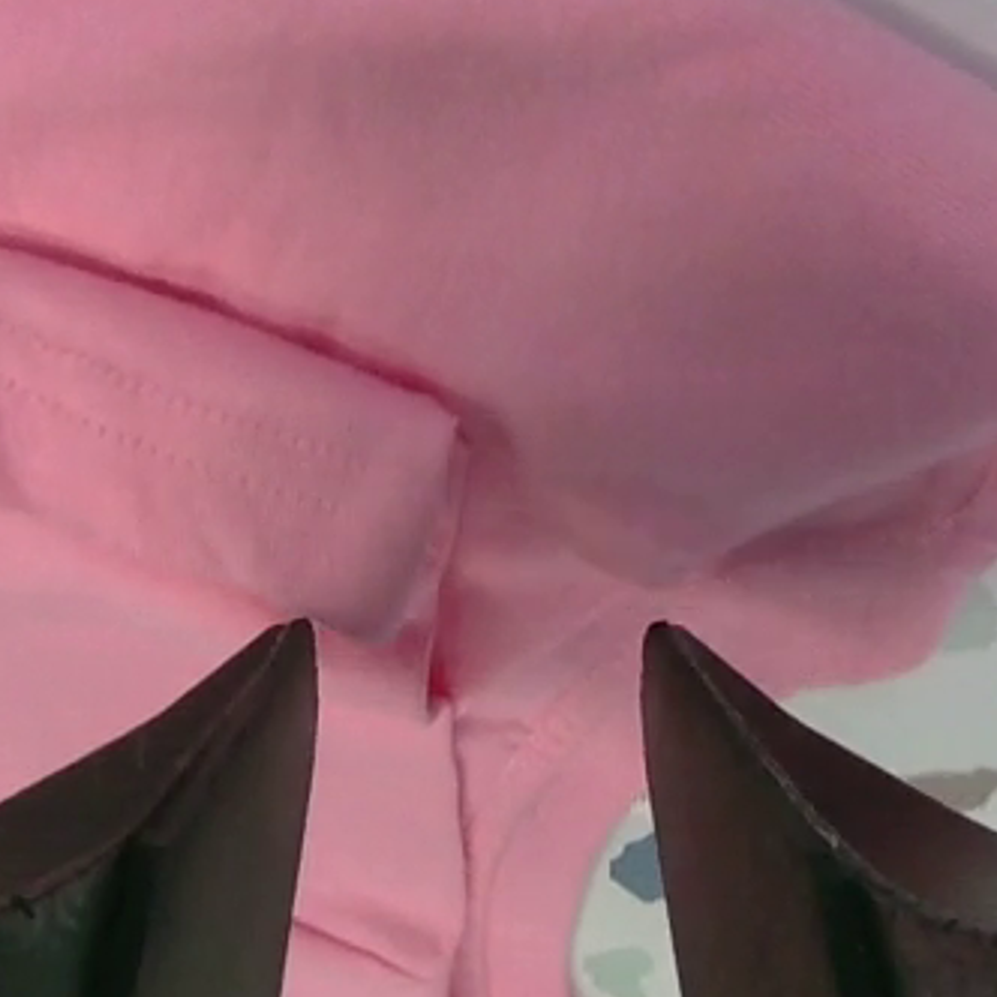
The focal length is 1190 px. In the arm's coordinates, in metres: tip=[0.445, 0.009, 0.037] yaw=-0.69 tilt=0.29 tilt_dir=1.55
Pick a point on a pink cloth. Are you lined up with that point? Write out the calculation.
Pink cloth: at (418, 253)
Spot straight below the gripper: (495, 573)
Error right in the image ≈ -0.008 m
Error up in the image ≈ 0.049 m
Image right, in the arm's axes = (cos(yaw), sin(yaw)) = (cos(-0.69), sin(-0.69)) = (0.771, -0.637)
Image up, in the arm's axes = (-sin(yaw), cos(yaw)) = (0.637, 0.771)
Move = error right · image right + error up · image up = -0.008 · (0.771, -0.637) + 0.049 · (0.637, 0.771) = (0.025, 0.043) m
New position = tip + move = (0.445, 0.009) + (0.025, 0.043) = (0.470, 0.052) m
Length of the move = √(0.025² + 0.043²) = 0.050 m
Lined up (within 0.02 m)? 0.050 ≥ 0.02, so no
